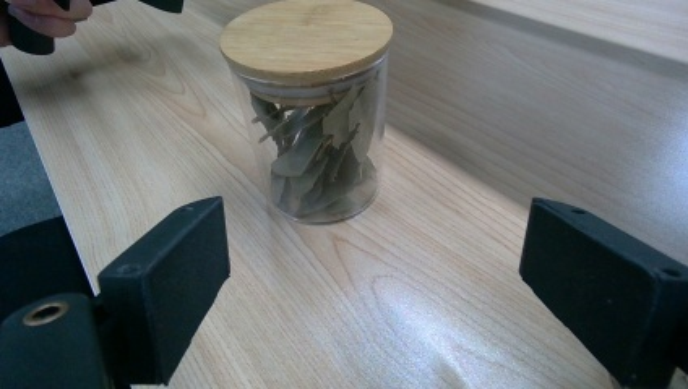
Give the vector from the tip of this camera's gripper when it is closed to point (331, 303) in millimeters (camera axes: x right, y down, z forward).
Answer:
(-14, 40, 36)

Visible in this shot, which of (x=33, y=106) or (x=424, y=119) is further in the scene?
(x=33, y=106)

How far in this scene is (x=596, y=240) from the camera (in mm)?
72

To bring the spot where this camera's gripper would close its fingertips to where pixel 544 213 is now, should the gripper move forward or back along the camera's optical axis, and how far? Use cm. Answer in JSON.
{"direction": "back", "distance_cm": 2.5}

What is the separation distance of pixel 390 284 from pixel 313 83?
90 mm

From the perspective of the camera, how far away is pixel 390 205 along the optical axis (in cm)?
18.5

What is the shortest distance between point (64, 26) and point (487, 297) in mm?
317

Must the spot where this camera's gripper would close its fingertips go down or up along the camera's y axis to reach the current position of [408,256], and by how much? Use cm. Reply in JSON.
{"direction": "down", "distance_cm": 2.3}

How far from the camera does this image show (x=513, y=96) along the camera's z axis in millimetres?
247

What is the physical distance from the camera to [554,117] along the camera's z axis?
0.229 metres

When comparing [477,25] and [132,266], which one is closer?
[132,266]

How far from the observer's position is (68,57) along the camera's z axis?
1.061 feet

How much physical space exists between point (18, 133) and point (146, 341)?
1.746 m

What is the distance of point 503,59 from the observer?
284 millimetres

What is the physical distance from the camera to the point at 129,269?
0.062 meters

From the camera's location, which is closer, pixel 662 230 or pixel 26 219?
pixel 662 230

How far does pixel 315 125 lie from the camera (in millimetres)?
135

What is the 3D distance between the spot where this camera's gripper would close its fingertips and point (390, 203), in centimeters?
7.5

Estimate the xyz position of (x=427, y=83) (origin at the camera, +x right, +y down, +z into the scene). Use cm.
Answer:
(6.3, -8.3, 26.3)

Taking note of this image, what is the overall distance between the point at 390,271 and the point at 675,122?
8.45 inches

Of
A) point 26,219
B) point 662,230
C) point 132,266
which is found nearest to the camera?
point 132,266

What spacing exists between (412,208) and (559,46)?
226mm

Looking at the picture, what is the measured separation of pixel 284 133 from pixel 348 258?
64mm

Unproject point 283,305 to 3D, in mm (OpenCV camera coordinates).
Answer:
(-25, 47, 149)

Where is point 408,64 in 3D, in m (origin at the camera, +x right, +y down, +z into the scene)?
(0.052, -0.105, 0.284)

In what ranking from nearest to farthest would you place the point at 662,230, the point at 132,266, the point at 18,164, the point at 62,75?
1. the point at 132,266
2. the point at 662,230
3. the point at 62,75
4. the point at 18,164

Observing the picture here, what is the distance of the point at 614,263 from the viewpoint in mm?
68
